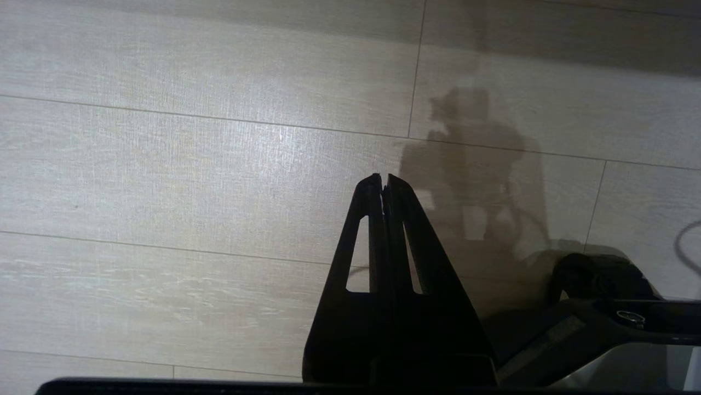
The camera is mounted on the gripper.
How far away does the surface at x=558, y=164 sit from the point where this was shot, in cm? 50.3 centimeters
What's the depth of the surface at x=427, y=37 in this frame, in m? 0.469 meters
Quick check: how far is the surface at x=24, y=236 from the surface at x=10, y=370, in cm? 23.1 centimeters
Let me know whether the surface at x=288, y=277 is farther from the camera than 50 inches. No
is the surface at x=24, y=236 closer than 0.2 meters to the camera No
